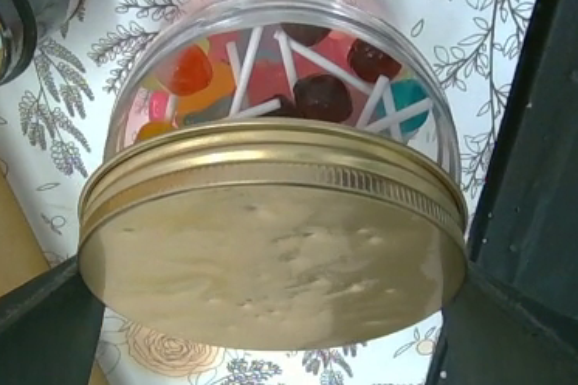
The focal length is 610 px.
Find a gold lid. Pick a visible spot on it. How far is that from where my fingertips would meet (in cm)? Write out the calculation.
Where the fingertips would meet: at (271, 269), depth ≈ 14.9 cm
Gold lid: at (253, 235), depth ≈ 11.3 cm
Forward = object depth − fingertip depth = 11.3 − 14.9 = -3.6 cm
Right of the fingertips ≈ -0.3 cm
Down from the fingertips ≈ -1.1 cm
Distance = √(forward² + right² + down²) = √((-3.6)² + (-0.3)² + (-1.1)²) = 3.8 cm
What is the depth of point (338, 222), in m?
0.110
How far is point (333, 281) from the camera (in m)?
0.126
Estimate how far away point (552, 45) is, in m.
0.188
